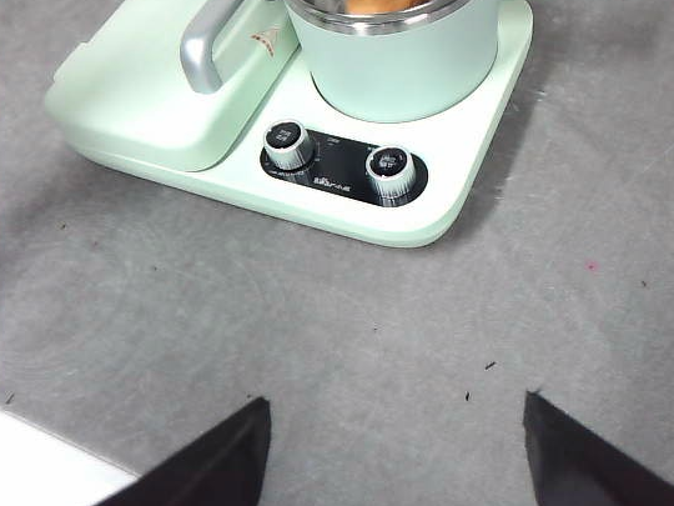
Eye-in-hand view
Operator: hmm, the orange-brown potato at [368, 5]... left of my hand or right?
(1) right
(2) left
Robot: 2
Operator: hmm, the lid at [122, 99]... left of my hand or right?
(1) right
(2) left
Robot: 2
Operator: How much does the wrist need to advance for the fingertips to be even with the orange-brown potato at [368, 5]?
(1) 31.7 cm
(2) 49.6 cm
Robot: 1
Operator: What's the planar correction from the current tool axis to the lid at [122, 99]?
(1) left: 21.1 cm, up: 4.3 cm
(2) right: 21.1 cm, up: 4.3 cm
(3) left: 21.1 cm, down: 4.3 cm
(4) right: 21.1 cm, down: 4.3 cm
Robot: 1
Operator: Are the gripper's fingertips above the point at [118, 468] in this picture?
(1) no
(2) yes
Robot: 2
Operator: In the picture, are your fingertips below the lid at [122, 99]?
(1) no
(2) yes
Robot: 2
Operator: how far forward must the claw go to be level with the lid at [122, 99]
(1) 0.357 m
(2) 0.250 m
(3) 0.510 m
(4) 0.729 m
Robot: 1
